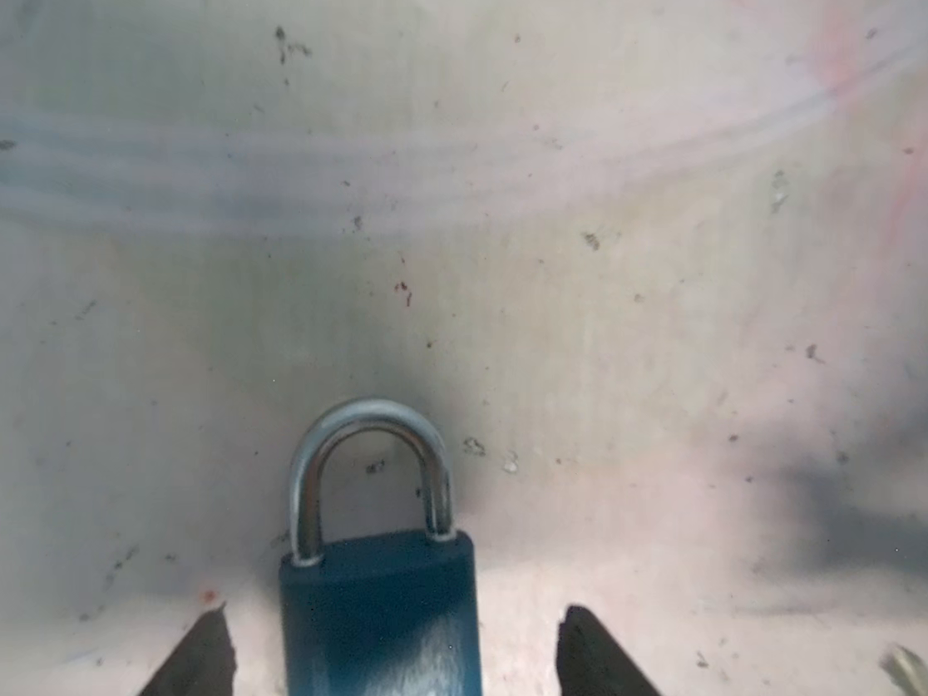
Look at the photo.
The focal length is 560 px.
the blue padlock seen at x=379, y=639 from gripper fingertips (inches) = 0.4
